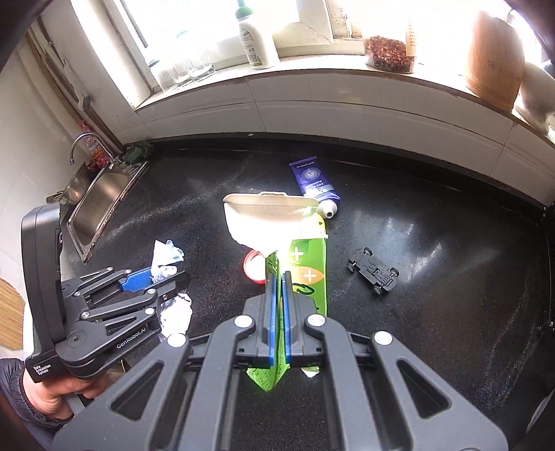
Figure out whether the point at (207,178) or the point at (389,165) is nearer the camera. the point at (389,165)
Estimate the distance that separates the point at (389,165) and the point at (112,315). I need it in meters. 0.413m
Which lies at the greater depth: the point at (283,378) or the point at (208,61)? the point at (208,61)
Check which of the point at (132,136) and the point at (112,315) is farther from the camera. the point at (132,136)
